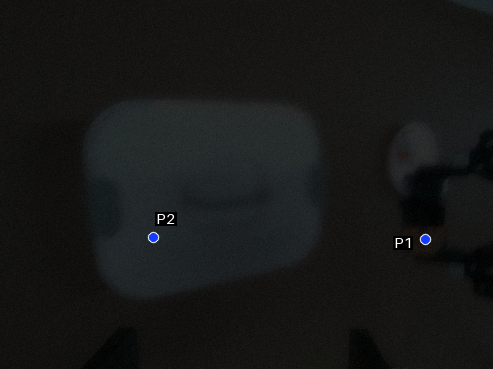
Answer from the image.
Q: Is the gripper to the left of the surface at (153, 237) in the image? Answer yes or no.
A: No.
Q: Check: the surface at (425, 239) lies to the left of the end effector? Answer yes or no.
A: No.
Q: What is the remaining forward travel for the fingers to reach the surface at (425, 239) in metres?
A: Looks like 0.113 m.
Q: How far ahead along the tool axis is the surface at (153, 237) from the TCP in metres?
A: 0.269 m from the fingertips.
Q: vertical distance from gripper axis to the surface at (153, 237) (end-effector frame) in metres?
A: Looks like 0.009 m up.
